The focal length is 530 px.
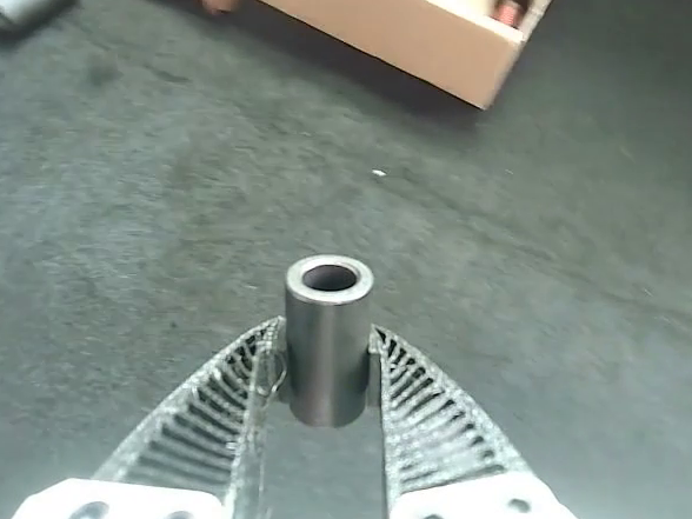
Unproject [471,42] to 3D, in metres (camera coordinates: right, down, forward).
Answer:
(0.051, -0.088, 0.215)

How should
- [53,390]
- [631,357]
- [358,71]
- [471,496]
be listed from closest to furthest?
[471,496]
[53,390]
[631,357]
[358,71]

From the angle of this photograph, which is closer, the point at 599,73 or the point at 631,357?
the point at 631,357

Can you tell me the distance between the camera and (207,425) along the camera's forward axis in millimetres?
91

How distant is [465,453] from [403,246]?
0.133 metres

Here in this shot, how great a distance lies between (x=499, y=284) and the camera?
0.696ft

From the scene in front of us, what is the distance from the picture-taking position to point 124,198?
211 millimetres

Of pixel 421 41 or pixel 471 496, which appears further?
pixel 421 41

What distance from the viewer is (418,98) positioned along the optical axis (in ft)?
0.811

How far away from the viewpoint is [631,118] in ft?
0.839

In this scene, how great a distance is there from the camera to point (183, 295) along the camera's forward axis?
0.197 meters

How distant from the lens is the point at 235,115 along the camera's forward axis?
233mm

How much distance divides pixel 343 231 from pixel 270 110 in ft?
0.220

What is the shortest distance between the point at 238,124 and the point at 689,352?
207 millimetres

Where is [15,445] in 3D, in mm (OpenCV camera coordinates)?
(-105, 59, 171)

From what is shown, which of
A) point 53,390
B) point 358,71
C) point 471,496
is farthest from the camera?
point 358,71

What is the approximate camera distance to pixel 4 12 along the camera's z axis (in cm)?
22.5

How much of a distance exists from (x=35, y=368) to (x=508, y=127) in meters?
0.215

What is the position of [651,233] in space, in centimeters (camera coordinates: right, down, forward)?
(13.3, -1.1, 22.9)

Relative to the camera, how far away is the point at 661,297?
0.217 metres

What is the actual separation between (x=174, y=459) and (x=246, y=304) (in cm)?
11.5

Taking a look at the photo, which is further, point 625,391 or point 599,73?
point 599,73
